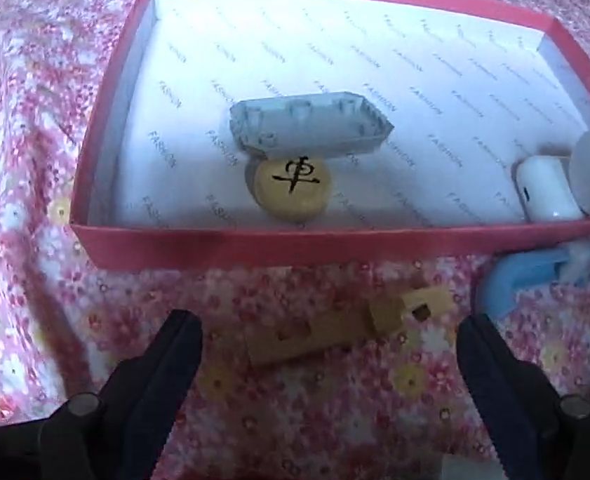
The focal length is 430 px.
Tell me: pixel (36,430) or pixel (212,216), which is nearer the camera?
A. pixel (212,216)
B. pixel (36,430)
B
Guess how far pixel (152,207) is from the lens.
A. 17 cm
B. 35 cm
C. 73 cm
A
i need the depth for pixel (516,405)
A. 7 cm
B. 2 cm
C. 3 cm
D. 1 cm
A
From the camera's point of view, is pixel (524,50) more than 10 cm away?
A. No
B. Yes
B
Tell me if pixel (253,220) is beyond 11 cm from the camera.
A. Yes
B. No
A
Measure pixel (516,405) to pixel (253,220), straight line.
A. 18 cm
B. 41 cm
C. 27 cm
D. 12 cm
D
